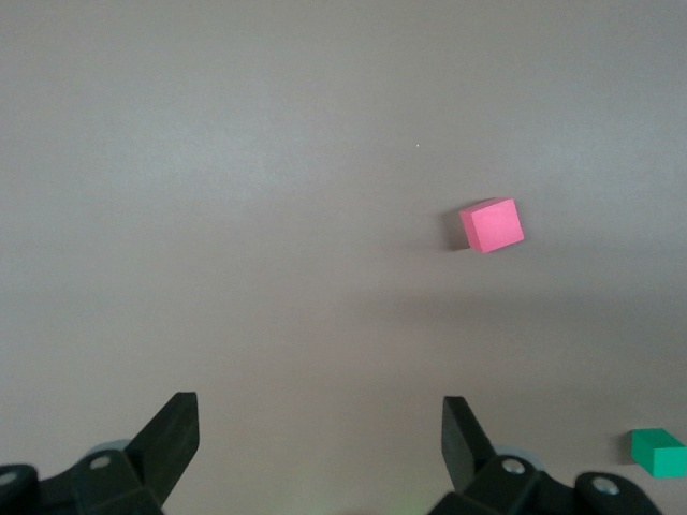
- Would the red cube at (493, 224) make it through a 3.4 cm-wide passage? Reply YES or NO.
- NO
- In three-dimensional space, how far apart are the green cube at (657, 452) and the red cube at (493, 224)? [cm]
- 44 cm
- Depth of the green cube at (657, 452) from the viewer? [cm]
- 62 cm
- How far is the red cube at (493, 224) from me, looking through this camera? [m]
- 0.56 m
